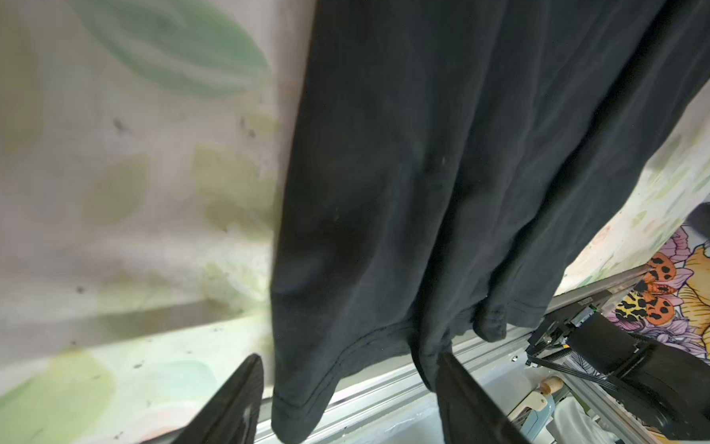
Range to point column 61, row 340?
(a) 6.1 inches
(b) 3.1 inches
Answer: b
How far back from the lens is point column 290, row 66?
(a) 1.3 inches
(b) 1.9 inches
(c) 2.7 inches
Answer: c
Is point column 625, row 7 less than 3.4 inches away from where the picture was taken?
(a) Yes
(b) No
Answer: b
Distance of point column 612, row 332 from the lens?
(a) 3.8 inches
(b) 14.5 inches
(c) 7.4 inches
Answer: b
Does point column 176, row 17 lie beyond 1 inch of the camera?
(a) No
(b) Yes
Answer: b
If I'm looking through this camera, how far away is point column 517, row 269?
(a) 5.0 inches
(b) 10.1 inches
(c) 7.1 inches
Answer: c
